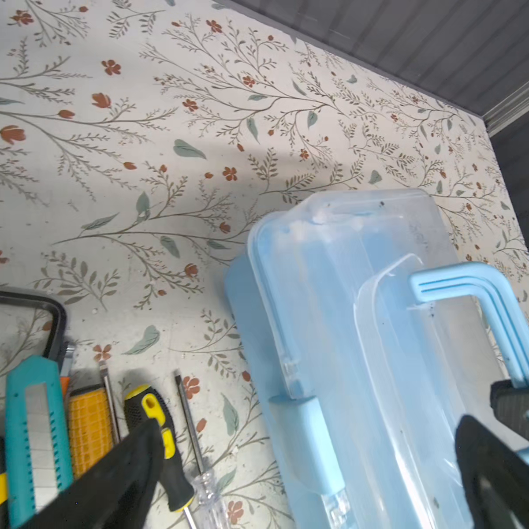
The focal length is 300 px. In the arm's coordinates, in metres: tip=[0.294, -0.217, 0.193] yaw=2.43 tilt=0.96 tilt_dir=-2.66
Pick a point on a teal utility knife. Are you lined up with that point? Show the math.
Teal utility knife: pixel (35, 426)
Spot straight below the gripper: (198, 414)
Gap right in the image ≈ -0.099 m
Gap up in the image ≈ -0.003 m
Image right, in the arm's axes = (cos(yaw), sin(yaw)) = (cos(2.43), sin(2.43)) = (-0.757, 0.653)
Image up, in the arm's axes = (-sin(yaw), cos(yaw)) = (-0.653, -0.757)
Move = gap right × image right + gap up × image up = -0.099 × (-0.757, 0.653) + (-0.003) × (-0.653, -0.757) = (0.077, -0.062) m
Goal = tip + move = (0.294, -0.217) + (0.077, -0.062) = (0.371, -0.279) m
Distance to move = √(0.077² + (-0.062)²) = 0.099 m
Lined up (within 0.02 m)? 0.099 ≥ 0.02, so no
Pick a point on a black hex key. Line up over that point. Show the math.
Black hex key: pixel (54, 308)
Spot straight below the gripper: (198, 414)
Gap right in the image ≈ -0.110 m
Gap up in the image ≈ 0.068 m
Image right, in the arm's axes = (cos(yaw), sin(yaw)) = (cos(2.43), sin(2.43)) = (-0.757, 0.653)
Image up, in the arm's axes = (-sin(yaw), cos(yaw)) = (-0.653, -0.757)
Move = gap right × image right + gap up × image up = -0.110 × (-0.757, 0.653) + 0.068 × (-0.653, -0.757) = (0.039, -0.123) m
Goal = tip + move = (0.294, -0.217) + (0.039, -0.123) = (0.333, -0.340) m
Distance to move = √(0.039² + (-0.123)²) = 0.129 m
Lined up already (within 0.02 m)? 0.129 ≥ 0.02, so no
